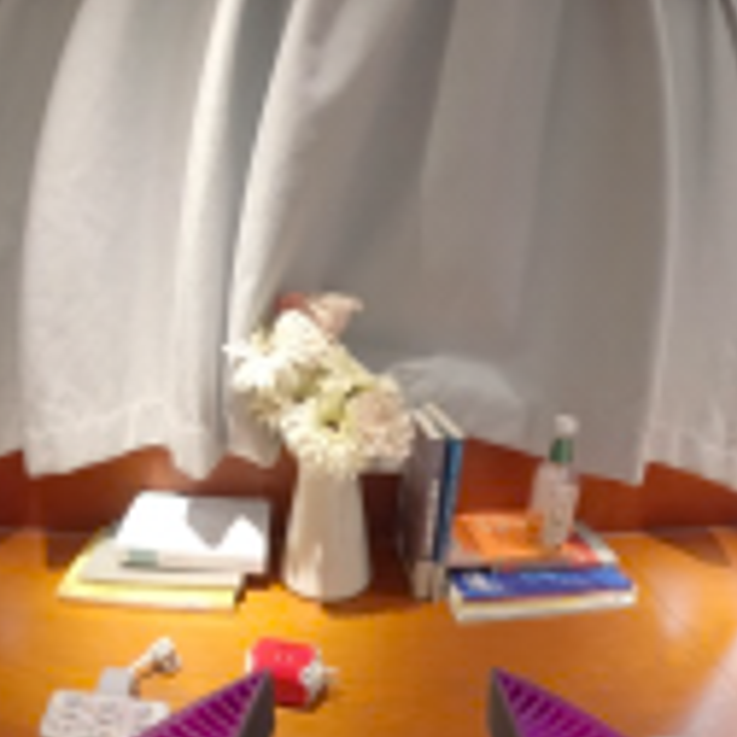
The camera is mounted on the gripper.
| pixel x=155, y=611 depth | 57.4 cm |
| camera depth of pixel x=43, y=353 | 56.0 cm |
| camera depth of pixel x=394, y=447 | 55.1 cm |
